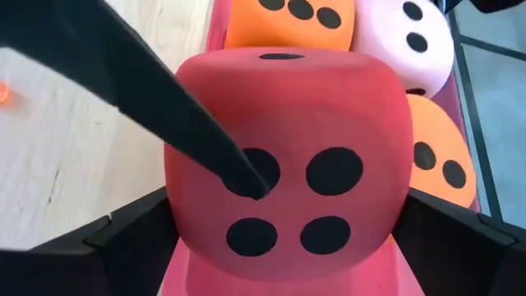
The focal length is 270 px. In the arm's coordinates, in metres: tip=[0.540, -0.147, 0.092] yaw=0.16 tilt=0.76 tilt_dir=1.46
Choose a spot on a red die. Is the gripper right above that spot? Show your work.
Red die: at (283, 156)
Going straight down, the gripper lands at: (286, 193)
Offset right in the image: about -0.014 m
Offset up in the image: about 0.003 m
Image right, in the arm's axes = (cos(yaw), sin(yaw)) = (cos(0.16), sin(0.16)) = (0.987, 0.159)
Image up, in the arm's axes = (-sin(yaw), cos(yaw)) = (-0.159, 0.987)
Move = offset right * image right + offset up * image up = -0.014 * (0.987, 0.159) + 0.003 * (-0.159, 0.987) = (-0.014, 0.001) m
Goal = tip + move = (0.540, -0.147) + (-0.014, 0.001) = (0.526, -0.146) m
Length of the move = sqrt((-0.014)^2 + 0.001^2) = 0.014 m
Lined up (within 0.02 m)? 0.014 < 0.02, so yes
